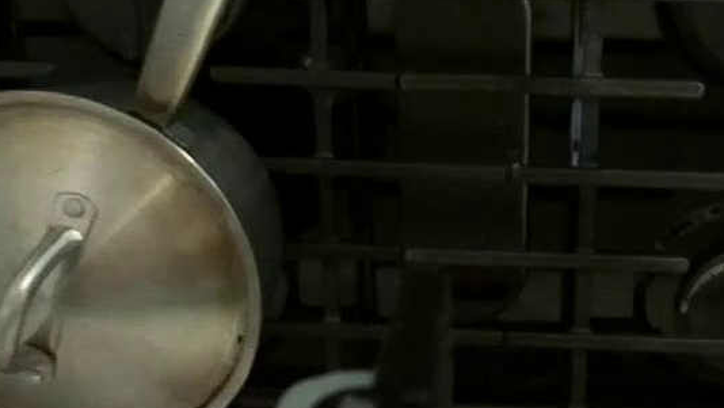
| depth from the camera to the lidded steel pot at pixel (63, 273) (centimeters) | 50 |
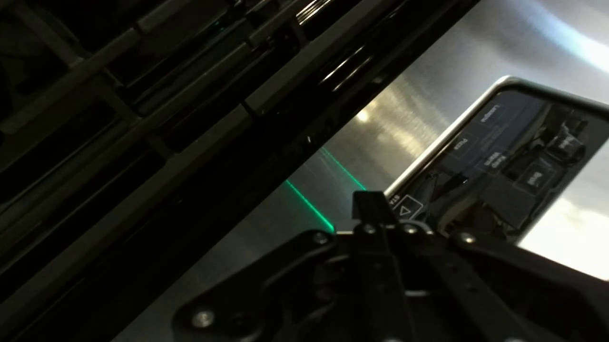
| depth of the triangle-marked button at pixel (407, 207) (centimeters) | 20 |
